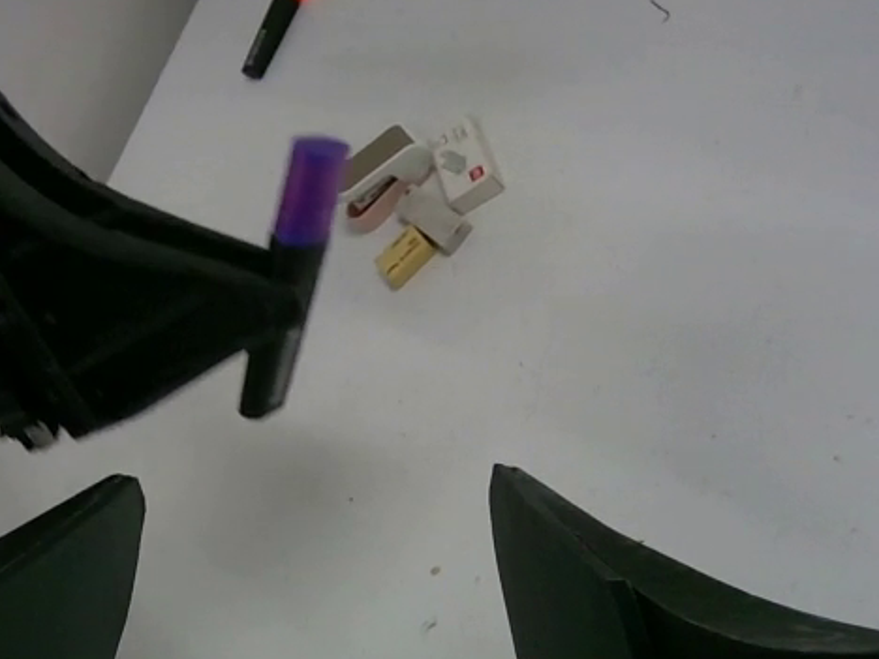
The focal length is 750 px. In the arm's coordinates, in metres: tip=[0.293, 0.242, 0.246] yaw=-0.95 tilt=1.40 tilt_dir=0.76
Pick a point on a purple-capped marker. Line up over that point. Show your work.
Purple-capped marker: pixel (301, 216)
Going straight down, the gripper lands at: (658, 630)
Offset right in the picture ≈ -0.035 m
Offset up in the picture ≈ 0.110 m
Picture right, in the arm's axes = (cos(yaw), sin(yaw)) = (cos(-0.95), sin(-0.95)) = (0.582, -0.813)
Picture up, in the arm's axes = (-sin(yaw), cos(yaw)) = (0.813, 0.582)
Move = offset right × picture right + offset up × picture up = -0.035 × (0.582, -0.813) + 0.110 × (0.813, 0.582) = (0.069, 0.092) m
New position = tip + move = (0.293, 0.242) + (0.069, 0.092) = (0.362, 0.334) m
Distance to move = √(0.069² + 0.092²) = 0.115 m
Already lined up (within 0.02 m)? 0.115 ≥ 0.02, so no
